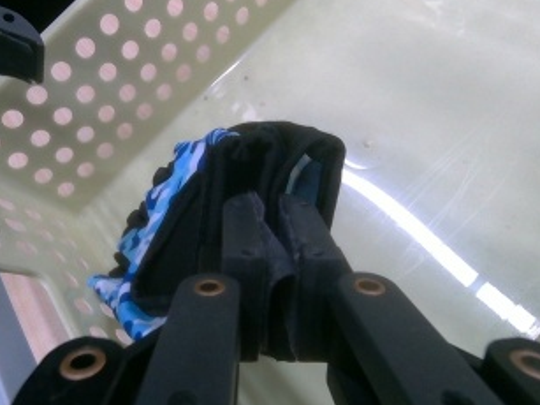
Prompt: How far away from the viewer does the surface at column 512, row 36 sit? Measure in metres. Round it. Just the number.
Response: 0.19

Prompt: Tell me how far it is between the surface at column 222, row 173 and the surface at column 510, row 90. Measure in metres. Round it. Just the number.
Response: 0.15

Prompt: Identify the one closer to the camera: the surface at column 262, row 198 or the surface at column 525, row 50.
Response: surface at column 262, row 198

Prompt: The surface at column 222, row 173: less than 0.2 m from camera?
Response: Yep.

Prompt: Tell me how far into the scene the surface at column 510, row 90 sits, measured from the camera. Measure in metres. Round it. Just the number.
Response: 0.18

Prompt: What's the camera's distance to the surface at column 222, row 307? Measure in metres. Round it. Just the number.
Response: 0.06

Prompt: What distance separates the surface at column 180, row 122 from the camera? Measure in metres. Round it. Just the number.
Response: 0.22

Prompt: Determine the distance from the surface at column 525, row 50 to the surface at column 262, row 198. Measure in metres. Round it. Just the number.
Response: 0.16

